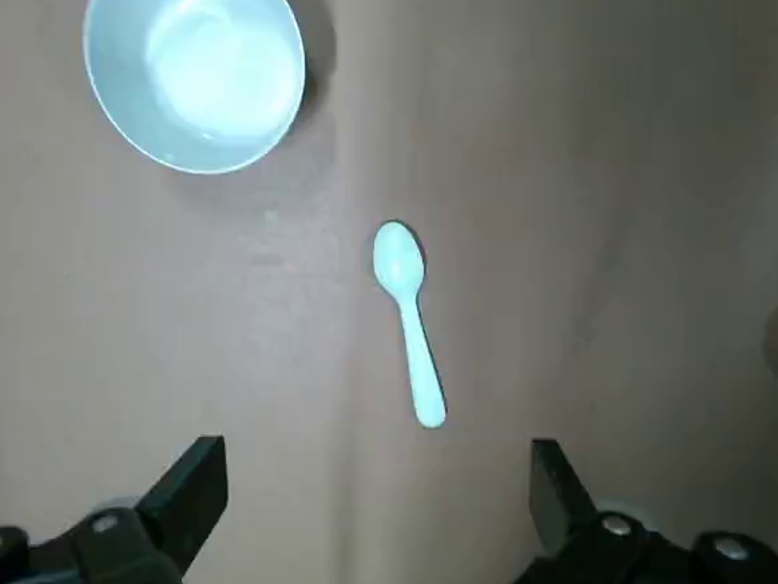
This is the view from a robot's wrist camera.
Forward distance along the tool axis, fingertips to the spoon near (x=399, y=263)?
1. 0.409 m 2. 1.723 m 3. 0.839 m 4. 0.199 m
4. 0.199 m
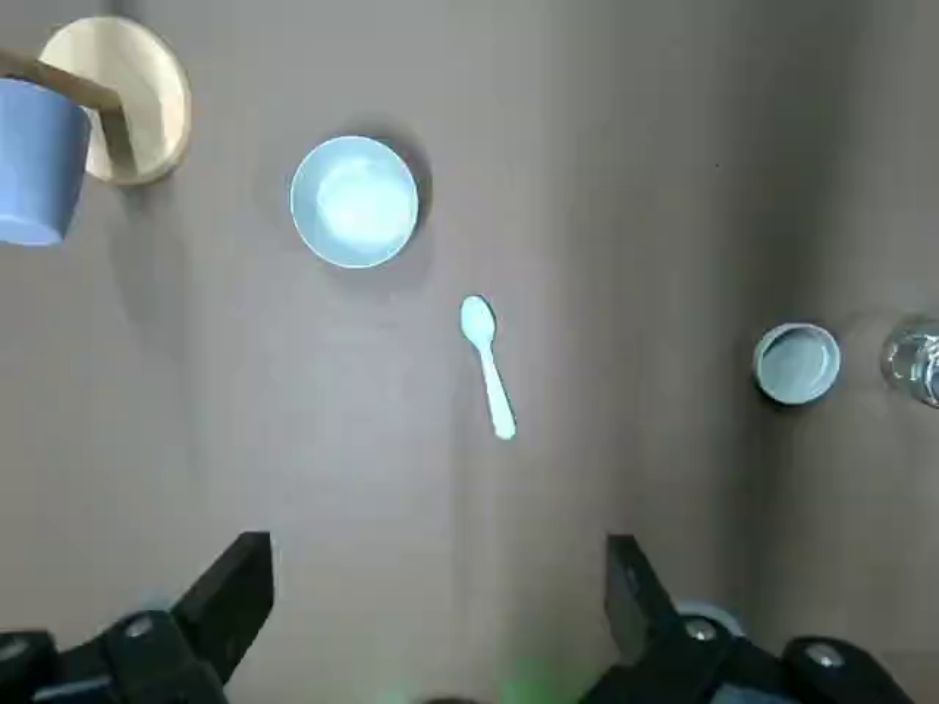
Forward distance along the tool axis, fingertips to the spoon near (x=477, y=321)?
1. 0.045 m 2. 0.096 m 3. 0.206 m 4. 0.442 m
4. 0.442 m
